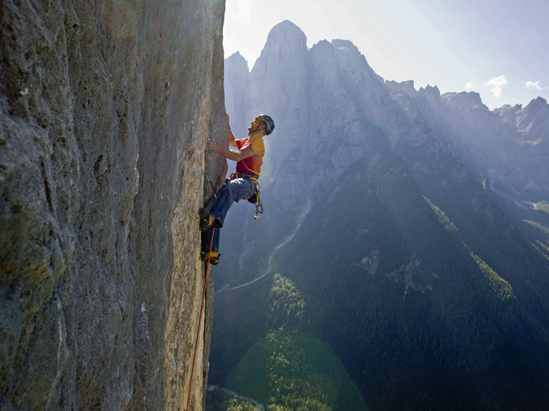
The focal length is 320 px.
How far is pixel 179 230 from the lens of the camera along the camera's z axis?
4620 mm

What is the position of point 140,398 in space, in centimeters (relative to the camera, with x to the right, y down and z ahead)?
(-145, 208, 345)

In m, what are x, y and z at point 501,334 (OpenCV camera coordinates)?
(48.16, 27.35, 68.67)

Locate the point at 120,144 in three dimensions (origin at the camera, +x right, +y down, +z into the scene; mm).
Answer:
(-1383, -553, 2875)

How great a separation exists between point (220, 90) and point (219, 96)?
272mm

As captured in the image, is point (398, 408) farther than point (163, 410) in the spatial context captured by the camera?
Yes

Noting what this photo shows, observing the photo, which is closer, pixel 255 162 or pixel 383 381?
pixel 255 162

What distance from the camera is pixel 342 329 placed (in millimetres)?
66021

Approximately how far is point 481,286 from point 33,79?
9136 cm

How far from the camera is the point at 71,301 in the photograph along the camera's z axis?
6.64 ft

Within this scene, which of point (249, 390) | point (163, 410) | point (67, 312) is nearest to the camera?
point (67, 312)

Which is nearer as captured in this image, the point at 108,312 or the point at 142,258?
the point at 108,312

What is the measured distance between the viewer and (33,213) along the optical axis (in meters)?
1.53

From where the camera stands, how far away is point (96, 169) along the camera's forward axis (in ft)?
8.19

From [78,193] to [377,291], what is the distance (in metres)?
81.9

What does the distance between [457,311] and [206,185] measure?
8220 cm

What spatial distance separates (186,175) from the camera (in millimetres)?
4772

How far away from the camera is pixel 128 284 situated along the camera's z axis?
3.11 meters

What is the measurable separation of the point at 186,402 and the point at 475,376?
248 ft

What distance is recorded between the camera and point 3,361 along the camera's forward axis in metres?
1.36

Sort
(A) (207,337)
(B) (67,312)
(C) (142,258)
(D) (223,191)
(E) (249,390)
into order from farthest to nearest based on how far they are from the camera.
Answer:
(E) (249,390)
(A) (207,337)
(D) (223,191)
(C) (142,258)
(B) (67,312)

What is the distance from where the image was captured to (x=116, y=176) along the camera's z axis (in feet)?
9.20

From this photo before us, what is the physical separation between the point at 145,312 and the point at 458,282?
88.5 metres
